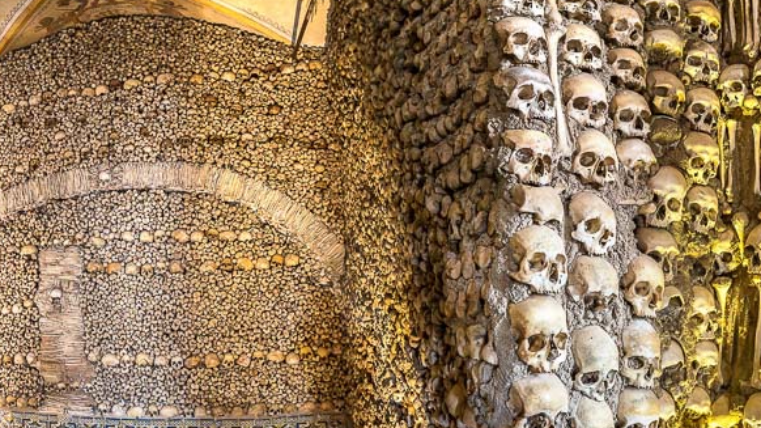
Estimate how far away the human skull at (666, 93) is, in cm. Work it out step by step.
Endpoints: (666, 70), (666, 115)
Actual size ≈ 16.7 cm
Size in the image = 115 − 70 = 45 px
Focal length ≈ 570 px
Distance = focal length × actual size ÷ size in the image = 570 × 16.7 ÷ 45 = 211.5 cm
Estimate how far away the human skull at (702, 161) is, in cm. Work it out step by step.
Endpoints: (700, 131), (700, 184)
Actual size ≈ 19.4 cm
Size in the image = 184 − 131 = 53 px
Distance = focal length × actual size ÷ size in the image = 570 × 19.4 ÷ 53 = 208.6 cm
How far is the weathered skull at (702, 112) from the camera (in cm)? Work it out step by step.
Endpoints: (702, 85), (702, 131)
Actual size ≈ 17.1 cm
Size in the image = 131 − 85 = 46 px
Distance = focal length × actual size ÷ size in the image = 570 × 17.1 ÷ 46 = 211.9 cm
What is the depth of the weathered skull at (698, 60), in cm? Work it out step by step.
Endpoints: (700, 40), (700, 83)
Actual size ≈ 16.3 cm
Size in the image = 83 − 40 = 43 px
Distance = focal length × actual size ÷ size in the image = 570 × 16.3 ÷ 43 = 216.1 cm
